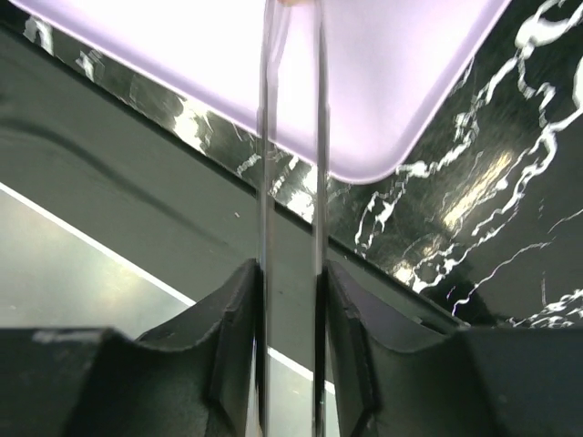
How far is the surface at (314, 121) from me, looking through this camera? Estimated at 24.2 cm.
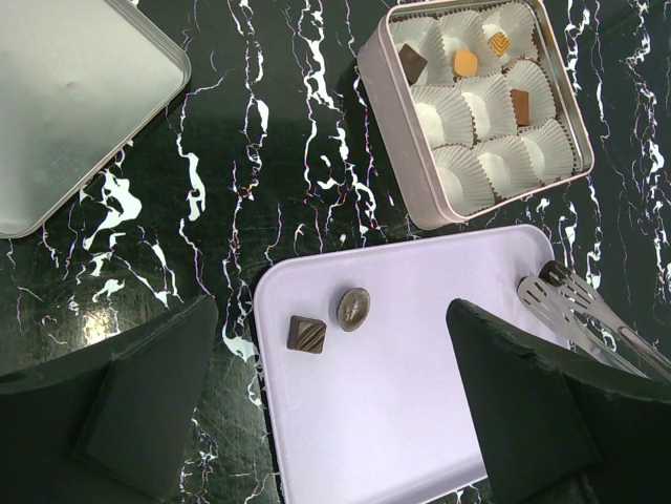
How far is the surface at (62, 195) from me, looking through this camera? Estimated at 28.0 cm.
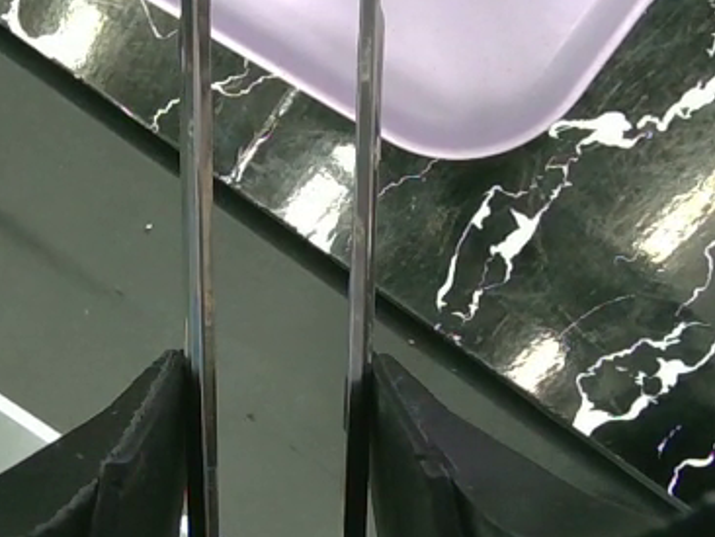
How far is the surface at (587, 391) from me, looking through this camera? Estimated at 25.1 cm.
